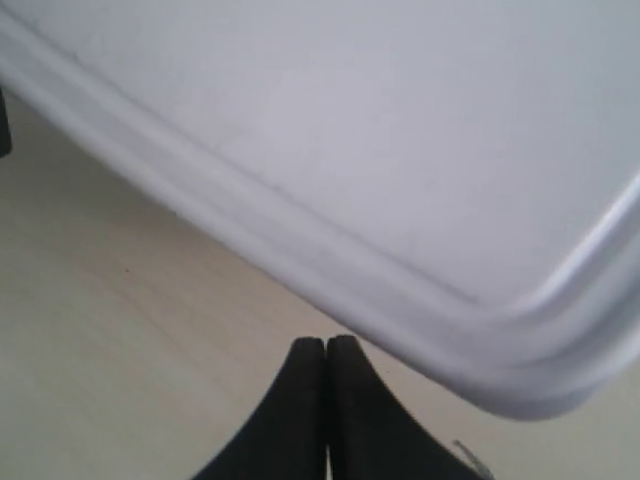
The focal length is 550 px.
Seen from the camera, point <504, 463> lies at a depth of 154 millimetres.
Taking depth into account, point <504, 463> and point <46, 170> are 191 millimetres apart.
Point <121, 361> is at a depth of 204 millimetres.
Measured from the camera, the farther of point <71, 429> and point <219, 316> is point <71, 429>.
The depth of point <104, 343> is 207 millimetres.
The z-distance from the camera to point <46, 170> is 215 millimetres.
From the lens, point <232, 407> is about 187 millimetres away.
